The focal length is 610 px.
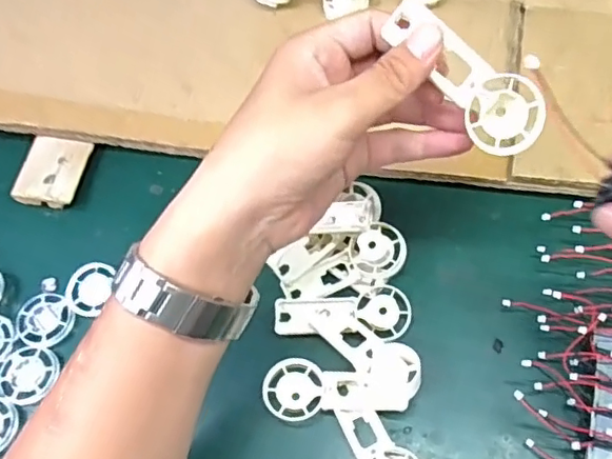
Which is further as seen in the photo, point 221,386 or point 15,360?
point 15,360

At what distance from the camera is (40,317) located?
18.56 inches

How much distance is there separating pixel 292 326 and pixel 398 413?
94 millimetres

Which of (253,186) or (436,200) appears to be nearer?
(253,186)

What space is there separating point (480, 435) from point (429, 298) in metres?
0.10

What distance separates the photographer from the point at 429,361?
16.12 inches

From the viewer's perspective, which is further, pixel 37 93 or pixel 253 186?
pixel 37 93

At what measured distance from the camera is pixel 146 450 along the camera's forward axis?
12.12 inches

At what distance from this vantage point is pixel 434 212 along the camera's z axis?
1.491 feet

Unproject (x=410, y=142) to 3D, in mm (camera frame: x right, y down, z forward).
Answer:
(59, -48, 335)

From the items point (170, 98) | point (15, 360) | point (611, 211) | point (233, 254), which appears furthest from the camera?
point (170, 98)

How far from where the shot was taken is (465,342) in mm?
410

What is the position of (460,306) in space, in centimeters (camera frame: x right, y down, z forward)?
(11.1, 5.5, 42.0)

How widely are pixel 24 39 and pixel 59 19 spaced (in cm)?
3.3

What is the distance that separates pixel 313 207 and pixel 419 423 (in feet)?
0.58

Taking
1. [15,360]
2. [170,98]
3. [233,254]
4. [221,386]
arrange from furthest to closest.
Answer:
[170,98]
[15,360]
[221,386]
[233,254]

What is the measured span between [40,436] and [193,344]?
8.2cm

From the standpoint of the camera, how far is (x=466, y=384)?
0.40 m

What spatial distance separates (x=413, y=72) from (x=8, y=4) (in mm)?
441

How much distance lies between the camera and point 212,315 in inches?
12.57

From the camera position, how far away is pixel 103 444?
11.76 inches

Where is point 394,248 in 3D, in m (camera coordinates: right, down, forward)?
(0.063, 0.014, 0.419)

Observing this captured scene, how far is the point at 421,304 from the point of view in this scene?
42.4 centimetres
